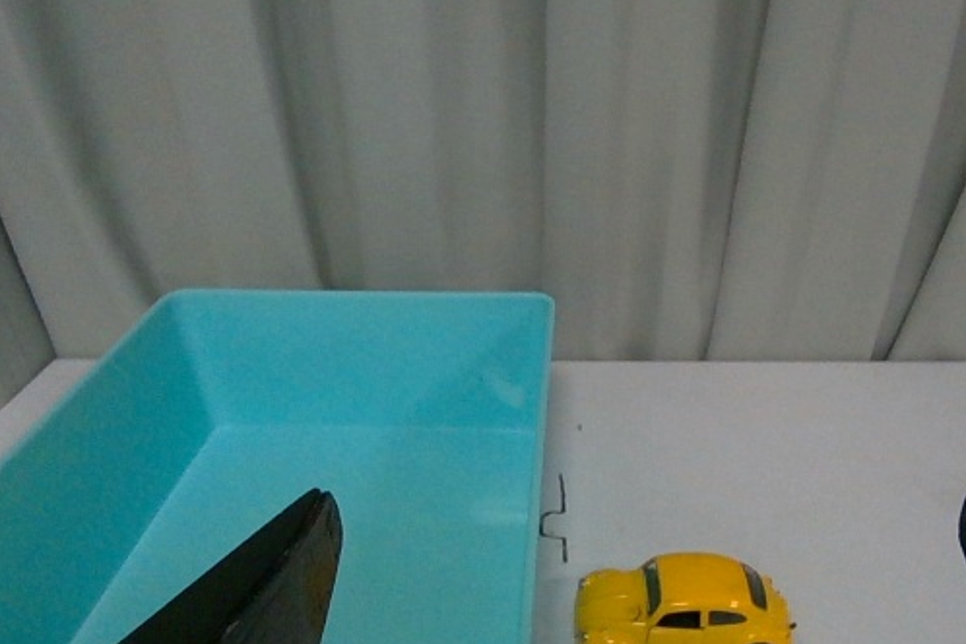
Query: In the camera's picture, would you move the gripper up or down to point at the toy seen at (685, 610)?
Result: Down.
Query: Checking alignment with the toy seen at (685, 610): does the arm go left or right?
Result: Right.
Query: Depth of the toy seen at (685, 610) from the viewer?
Result: 14.0 inches.
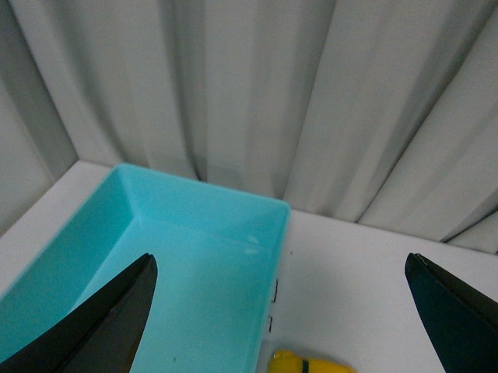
Query: In the camera's picture, would you move the gripper up or down to point at the bin seen at (194, 264)?
Result: Down.
Query: Checking alignment with the bin seen at (194, 264): does the arm go left or right?
Result: Left.
Query: Depth of the bin seen at (194, 264) from the viewer?
Result: 17.1 inches.
